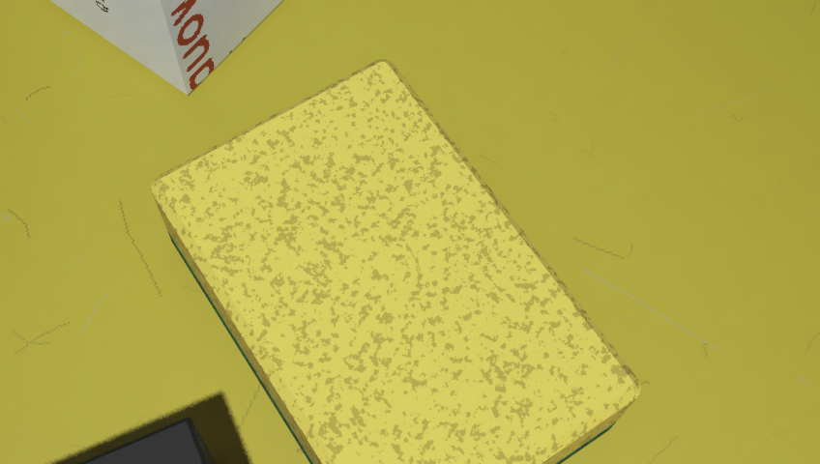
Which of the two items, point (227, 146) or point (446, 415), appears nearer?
point (446, 415)

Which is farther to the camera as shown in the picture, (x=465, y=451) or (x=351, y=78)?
(x=351, y=78)

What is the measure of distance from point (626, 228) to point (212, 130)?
0.337 ft

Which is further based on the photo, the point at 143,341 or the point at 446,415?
the point at 143,341

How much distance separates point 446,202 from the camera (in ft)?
0.706

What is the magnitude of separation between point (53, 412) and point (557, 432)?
107mm

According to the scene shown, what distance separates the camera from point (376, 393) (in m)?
0.197

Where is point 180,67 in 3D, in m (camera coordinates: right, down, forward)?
(-0.054, -0.039, 0.244)

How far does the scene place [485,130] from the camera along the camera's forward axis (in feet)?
0.838

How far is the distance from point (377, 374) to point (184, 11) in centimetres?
9.5

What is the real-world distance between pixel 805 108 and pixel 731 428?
88mm

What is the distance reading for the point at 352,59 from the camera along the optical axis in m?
0.263

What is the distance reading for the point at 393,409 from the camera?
0.643 ft

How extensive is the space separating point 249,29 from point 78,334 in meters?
0.088

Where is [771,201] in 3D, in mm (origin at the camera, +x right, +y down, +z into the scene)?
(87, -7, 250)

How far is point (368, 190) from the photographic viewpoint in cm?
21.6

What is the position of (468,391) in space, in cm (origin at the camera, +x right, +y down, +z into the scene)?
(1.1, 3.1, 19.8)

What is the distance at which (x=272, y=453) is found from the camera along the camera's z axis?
21.9cm

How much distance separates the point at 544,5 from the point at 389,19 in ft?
0.136

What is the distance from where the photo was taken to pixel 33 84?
256 mm

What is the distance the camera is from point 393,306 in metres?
0.205
